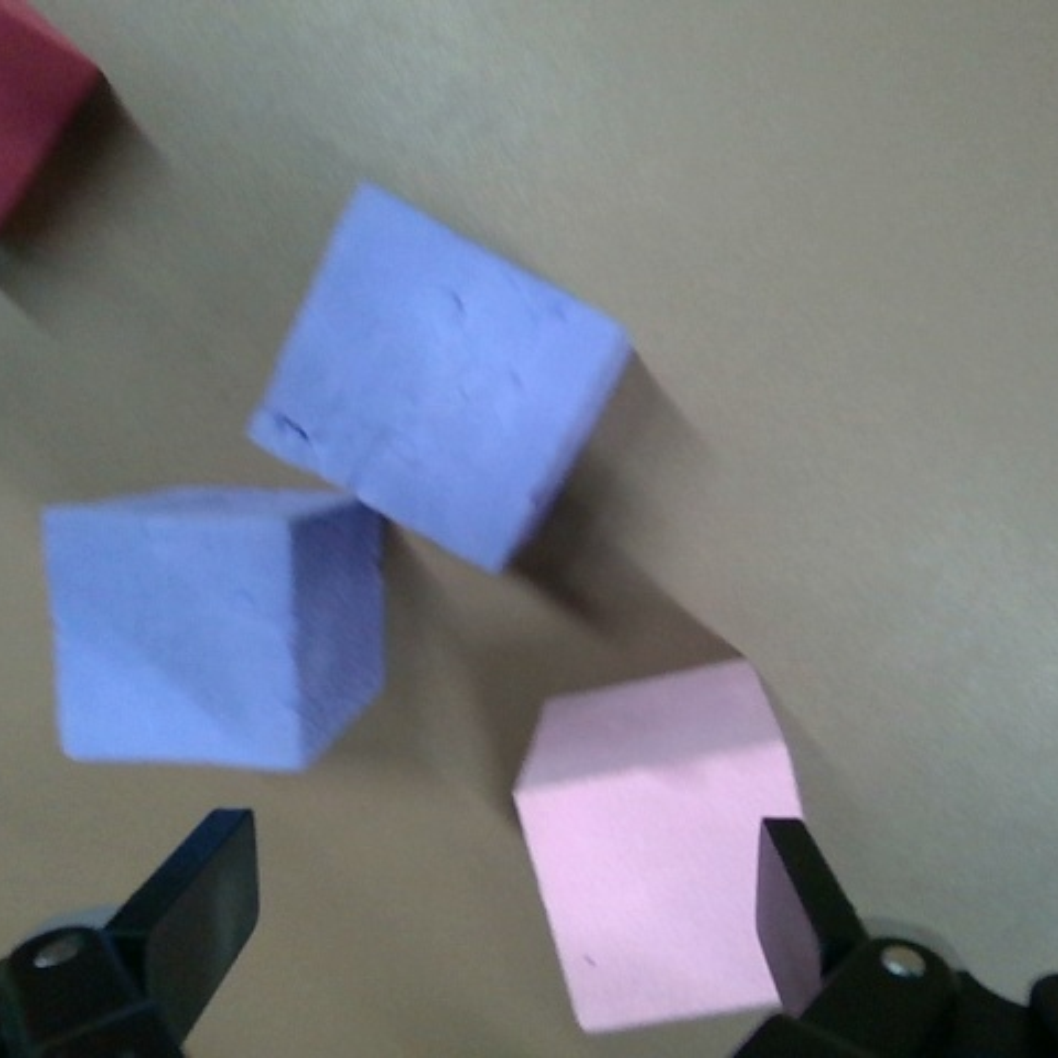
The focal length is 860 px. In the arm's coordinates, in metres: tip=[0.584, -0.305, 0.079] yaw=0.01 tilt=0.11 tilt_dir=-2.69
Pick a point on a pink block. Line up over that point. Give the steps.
Pink block: at (651, 781)
Where the gripper would land: (524, 809)
Gap right in the picture ≈ 0.028 m
Gap up in the picture ≈ 0.008 m
Picture right, in the arm's axes = (cos(yaw), sin(yaw)) = (cos(0.01), sin(0.01)) = (1.000, 0.010)
Picture up, in the arm's axes = (-sin(yaw), cos(yaw)) = (-0.010, 1.000)
Move = gap right * picture right + gap up * picture up = 0.028 * (1.000, 0.010) + 0.008 * (-0.010, 1.000) = (0.028, 0.008) m
Goal = tip + move = (0.584, -0.305) + (0.028, 0.008) = (0.612, -0.297) m
Length of the move = sqrt(0.028^2 + 0.008^2) = 0.029 m
Lined up to begin with (within 0.02 m)? 0.029 >= 0.02, so no
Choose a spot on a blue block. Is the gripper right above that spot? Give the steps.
Blue block: at (446, 384)
Where the gripper would land: (524, 809)
Gap right in the picture ≈ -0.014 m
Gap up in the picture ≈ 0.091 m
Picture right, in the arm's axes = (cos(yaw), sin(yaw)) = (cos(0.01), sin(0.01)) = (1.000, 0.010)
Picture up, in the arm's axes = (-sin(yaw), cos(yaw)) = (-0.010, 1.000)
Move = gap right * picture right + gap up * picture up = -0.014 * (1.000, 0.010) + 0.091 * (-0.010, 1.000) = (-0.015, 0.091) m
Goal = tip + move = (0.584, -0.305) + (-0.015, 0.091) = (0.569, -0.214) m
Length of the move = sqrt((-0.015)^2 + 0.091^2) = 0.092 m
Lined up (within 0.02 m)? 0.092 >= 0.02, so no
